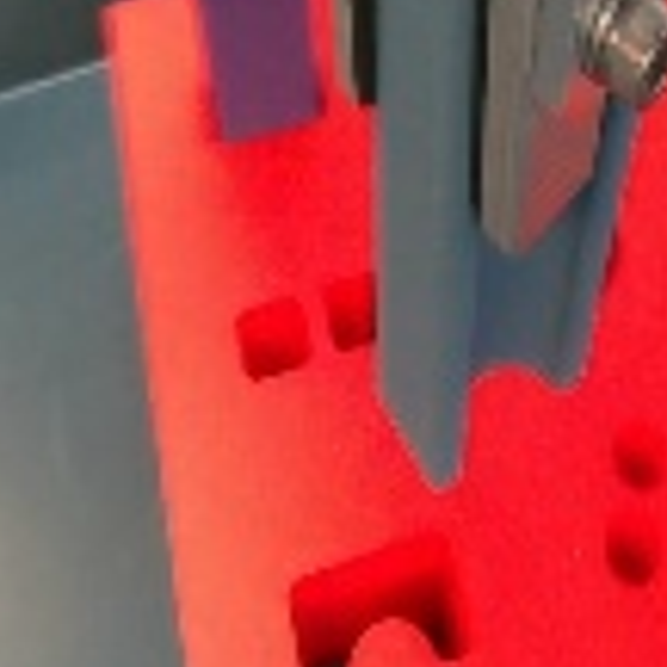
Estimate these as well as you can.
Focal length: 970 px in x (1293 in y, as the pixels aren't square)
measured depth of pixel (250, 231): 29.0 cm
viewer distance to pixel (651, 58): 11.2 cm
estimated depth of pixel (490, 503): 24.9 cm
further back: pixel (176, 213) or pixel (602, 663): pixel (176, 213)
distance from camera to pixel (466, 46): 13.0 cm
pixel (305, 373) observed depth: 26.8 cm
